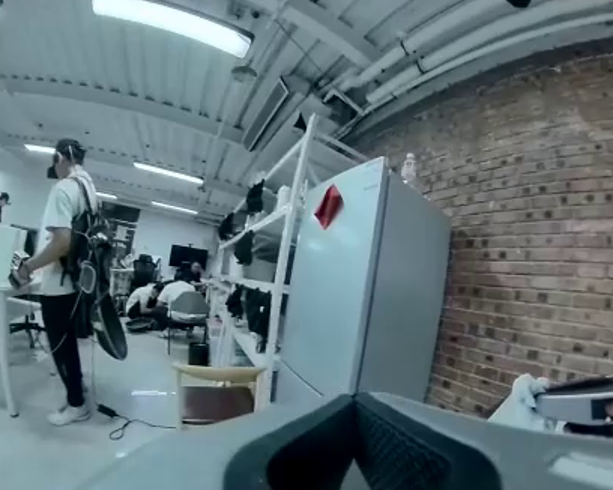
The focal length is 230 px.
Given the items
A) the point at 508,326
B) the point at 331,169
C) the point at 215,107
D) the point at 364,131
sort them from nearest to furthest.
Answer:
1. the point at 508,326
2. the point at 331,169
3. the point at 364,131
4. the point at 215,107

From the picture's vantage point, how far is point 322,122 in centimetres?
207.9

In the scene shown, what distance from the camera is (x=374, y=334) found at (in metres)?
0.677

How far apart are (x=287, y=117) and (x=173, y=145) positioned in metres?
2.262

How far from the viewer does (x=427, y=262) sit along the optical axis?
83.9 cm

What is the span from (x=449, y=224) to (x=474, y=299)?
1.236 ft

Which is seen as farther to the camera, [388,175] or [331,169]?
[331,169]

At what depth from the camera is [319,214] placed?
92.8 centimetres

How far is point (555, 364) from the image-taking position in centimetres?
44.5

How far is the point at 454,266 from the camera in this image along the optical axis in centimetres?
95.7

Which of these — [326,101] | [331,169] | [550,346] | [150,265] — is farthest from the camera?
[150,265]

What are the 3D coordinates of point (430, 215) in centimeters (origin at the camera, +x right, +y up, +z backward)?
(50.9, 13.8, -86.4)

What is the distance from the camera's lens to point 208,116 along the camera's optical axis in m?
2.756

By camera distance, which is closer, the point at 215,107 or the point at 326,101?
the point at 326,101

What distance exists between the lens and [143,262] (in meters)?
4.318

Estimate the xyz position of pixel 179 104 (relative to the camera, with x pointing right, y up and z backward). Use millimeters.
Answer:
(-1570, 1716, -2529)

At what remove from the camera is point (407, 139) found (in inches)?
58.03

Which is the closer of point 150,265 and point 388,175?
point 388,175

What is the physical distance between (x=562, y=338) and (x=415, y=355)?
1.970ft

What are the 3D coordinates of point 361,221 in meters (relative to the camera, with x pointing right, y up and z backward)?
(0.177, 0.080, -0.736)

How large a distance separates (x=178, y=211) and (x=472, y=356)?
5129 millimetres

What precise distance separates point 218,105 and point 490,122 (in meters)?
2.730

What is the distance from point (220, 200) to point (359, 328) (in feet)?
14.207
